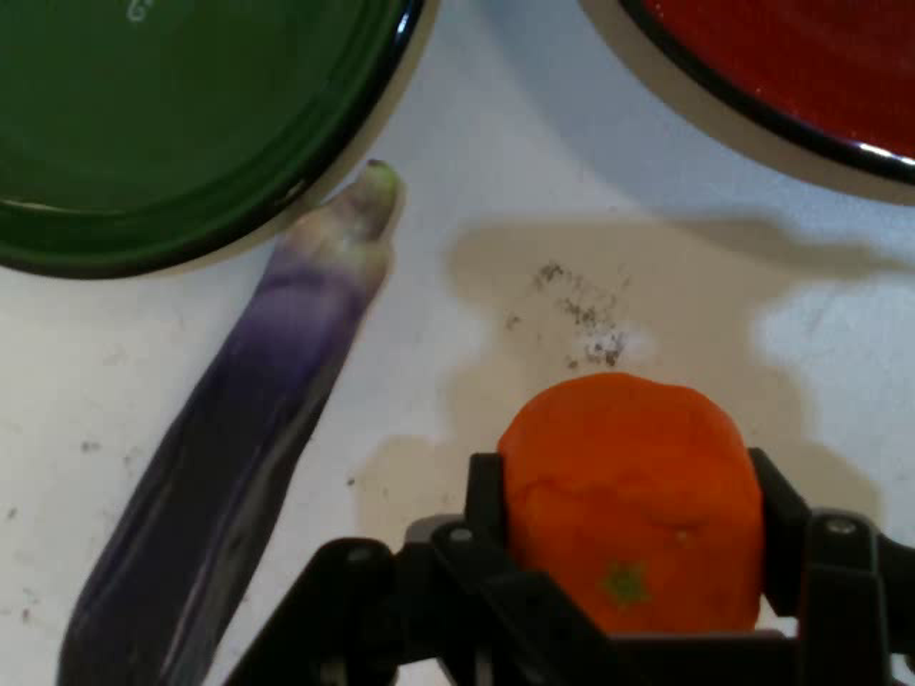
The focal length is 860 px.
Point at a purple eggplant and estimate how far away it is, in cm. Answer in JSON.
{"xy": [236, 458], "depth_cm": 25.0}
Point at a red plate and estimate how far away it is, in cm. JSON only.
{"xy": [801, 73], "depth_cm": 21.7}
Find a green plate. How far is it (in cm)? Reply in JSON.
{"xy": [159, 129], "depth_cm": 27.6}
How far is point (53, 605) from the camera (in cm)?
30.9
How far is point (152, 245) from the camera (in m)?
0.257
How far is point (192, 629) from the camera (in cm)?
25.8
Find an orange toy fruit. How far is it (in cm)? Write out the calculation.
Position in the image: (632, 493)
Edges: (506, 503), (761, 503)
Size in the image = 761 - 506 = 255 px
Actual size: about 4.5 cm
Depth = focal length * actual size / size in the image = 860 * 4.5 / 255 = 15.2 cm
